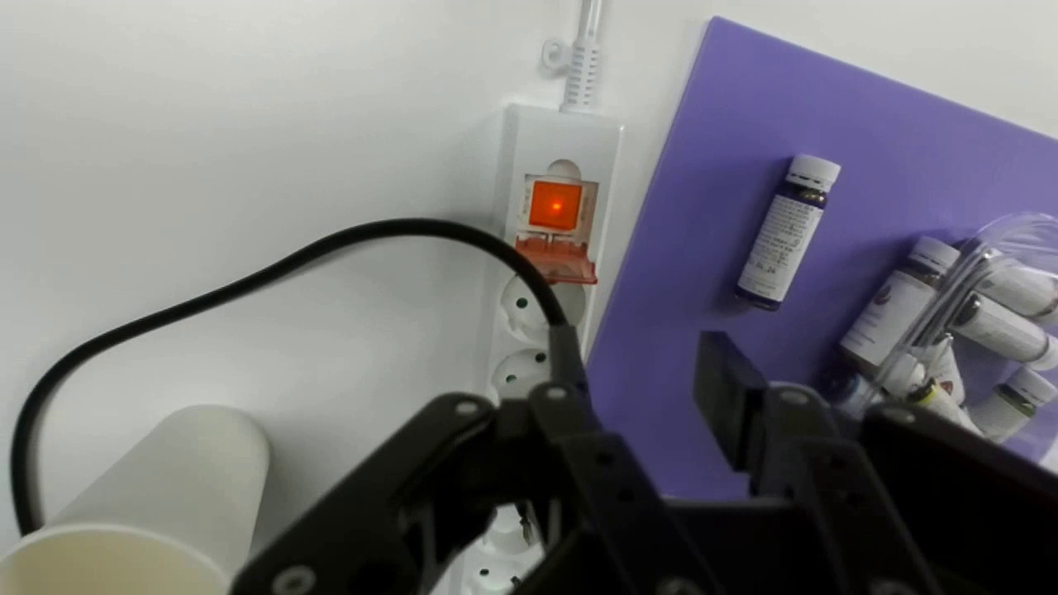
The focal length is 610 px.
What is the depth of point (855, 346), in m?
0.341
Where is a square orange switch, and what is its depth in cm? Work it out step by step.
Location: (556, 197)
Endpoints: (531, 202), (578, 208)
Apparent size = sqrt((578 - 531)^2 + (208 - 202)^2) = 47 px
True size: about 2.1 cm
Distance from the camera = focal length * true size / apparent size = 610 * 2.1 / 47 = 27.3 cm
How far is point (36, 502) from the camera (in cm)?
32.9
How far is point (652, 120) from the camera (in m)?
0.296
